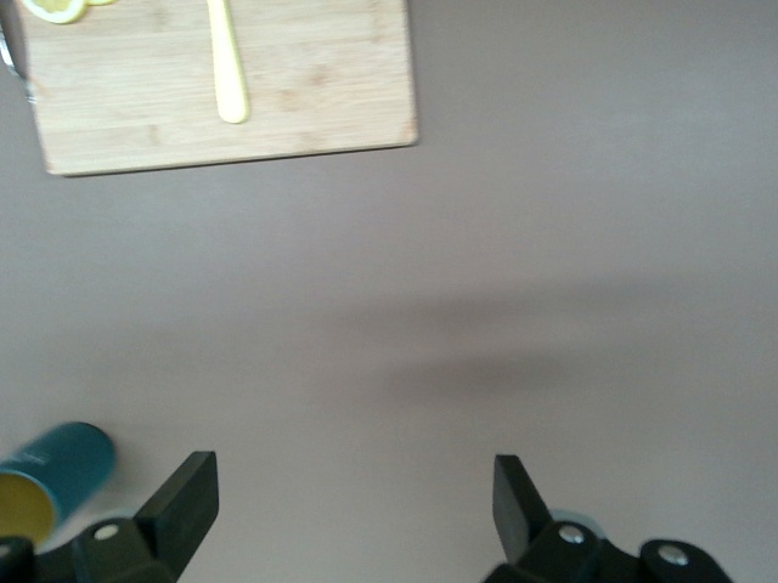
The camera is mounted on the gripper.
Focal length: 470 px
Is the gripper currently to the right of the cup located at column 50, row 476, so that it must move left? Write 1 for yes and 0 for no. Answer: 1
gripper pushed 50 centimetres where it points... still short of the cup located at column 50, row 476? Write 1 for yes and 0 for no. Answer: 0
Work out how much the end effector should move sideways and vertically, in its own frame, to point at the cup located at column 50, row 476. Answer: left 27.3 centimetres, down 12.0 centimetres
